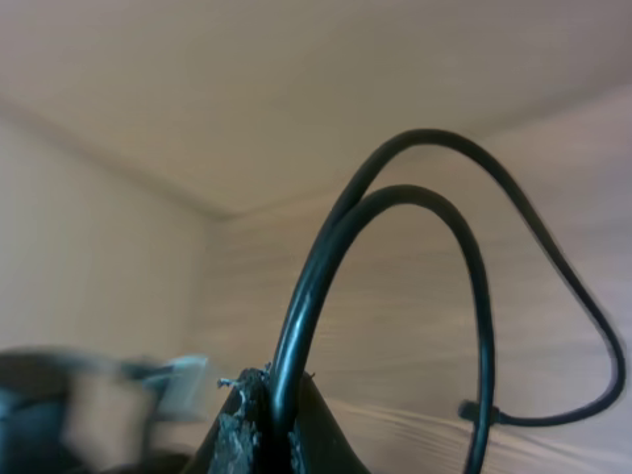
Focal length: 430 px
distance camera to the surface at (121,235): 36.8 inches
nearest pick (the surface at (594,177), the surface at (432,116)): the surface at (594,177)
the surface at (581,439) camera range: 15.7 inches
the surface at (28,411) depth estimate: 7.5 inches
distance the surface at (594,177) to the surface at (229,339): 27.3 inches
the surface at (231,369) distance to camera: 33.3 inches
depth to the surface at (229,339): 35.0 inches
